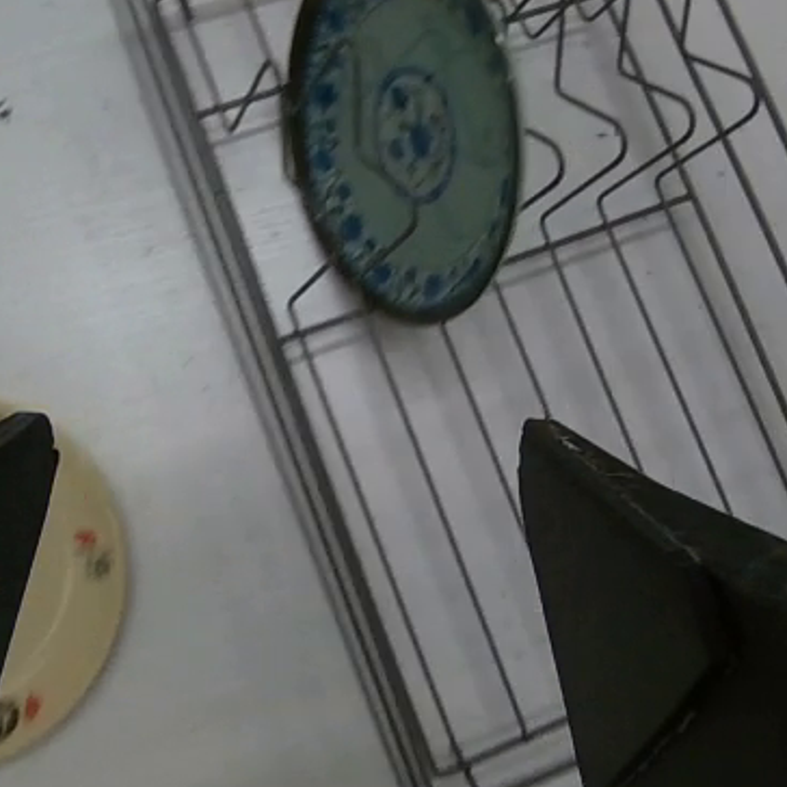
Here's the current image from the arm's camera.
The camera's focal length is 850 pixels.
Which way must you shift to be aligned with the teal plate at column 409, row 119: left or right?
Right
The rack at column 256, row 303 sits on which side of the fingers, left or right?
Left
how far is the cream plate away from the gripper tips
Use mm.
Approximately 249 mm
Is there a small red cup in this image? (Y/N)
N
